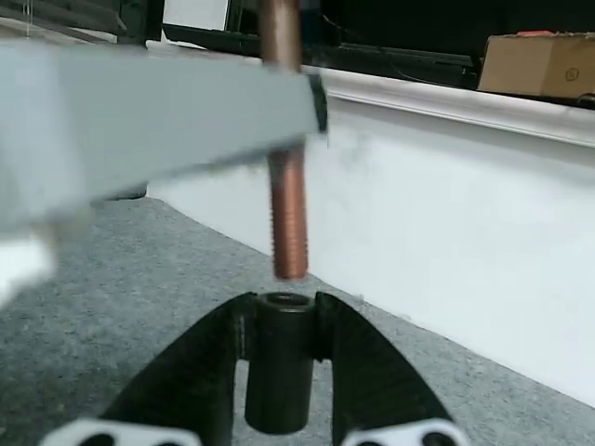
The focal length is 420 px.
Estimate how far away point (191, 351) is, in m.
0.10
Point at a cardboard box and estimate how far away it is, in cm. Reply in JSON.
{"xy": [534, 64], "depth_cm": 37.1}
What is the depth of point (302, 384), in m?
0.12
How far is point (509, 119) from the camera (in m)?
0.39
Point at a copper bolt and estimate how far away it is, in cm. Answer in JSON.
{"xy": [280, 16], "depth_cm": 9.4}
